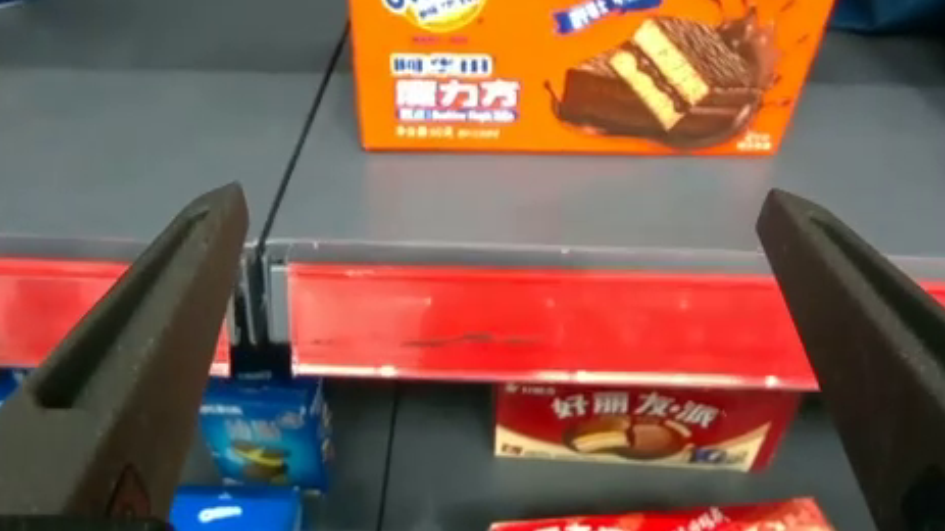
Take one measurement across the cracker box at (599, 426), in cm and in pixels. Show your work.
Real size: about 25.6 cm
Edges: (497, 424), (783, 431)
Apparent size = sqrt((783 - 497)^2 + (431 - 424)^2) = 286 px
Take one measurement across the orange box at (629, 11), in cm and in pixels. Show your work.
Real size: about 18.2 cm
Edges: (352, 8), (828, 14)
Apparent size = sqrt((828 - 352)^2 + (14 - 8)^2) = 476 px
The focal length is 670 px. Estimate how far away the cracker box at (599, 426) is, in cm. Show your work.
Distance = focal length * real size / apparent size = 670 * 25.6 / 286 = 60.0 cm
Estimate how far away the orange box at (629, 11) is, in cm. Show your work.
Distance = focal length * real size / apparent size = 670 * 18.2 / 476 = 25.6 cm
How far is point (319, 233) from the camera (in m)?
0.25
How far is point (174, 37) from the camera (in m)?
0.38
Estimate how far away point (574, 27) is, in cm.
25.5
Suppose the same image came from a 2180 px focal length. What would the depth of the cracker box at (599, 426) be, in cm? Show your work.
Distance = focal length * real size / apparent size = 2180 * 25.6 / 286 = 195.1 cm
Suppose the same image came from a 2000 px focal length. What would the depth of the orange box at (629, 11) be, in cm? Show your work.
Distance = focal length * real size / apparent size = 2000 * 18.2 / 476 = 76.5 cm
